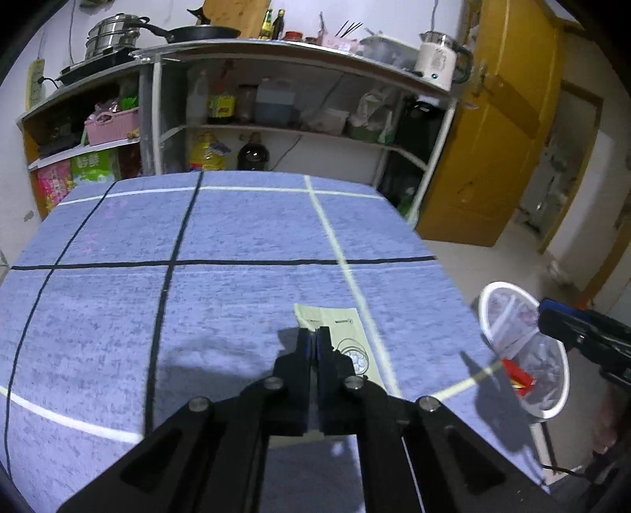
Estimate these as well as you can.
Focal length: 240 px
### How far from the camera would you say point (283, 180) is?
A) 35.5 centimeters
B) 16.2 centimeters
A) 35.5 centimeters

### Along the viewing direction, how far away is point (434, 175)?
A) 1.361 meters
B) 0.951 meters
B) 0.951 meters

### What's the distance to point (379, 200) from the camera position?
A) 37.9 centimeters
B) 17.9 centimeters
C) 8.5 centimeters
A) 37.9 centimeters

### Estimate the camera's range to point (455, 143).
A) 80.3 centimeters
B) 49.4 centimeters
A) 80.3 centimeters

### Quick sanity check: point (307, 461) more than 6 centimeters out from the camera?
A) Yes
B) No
A) Yes

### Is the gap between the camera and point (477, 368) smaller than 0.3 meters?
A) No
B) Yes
B) Yes

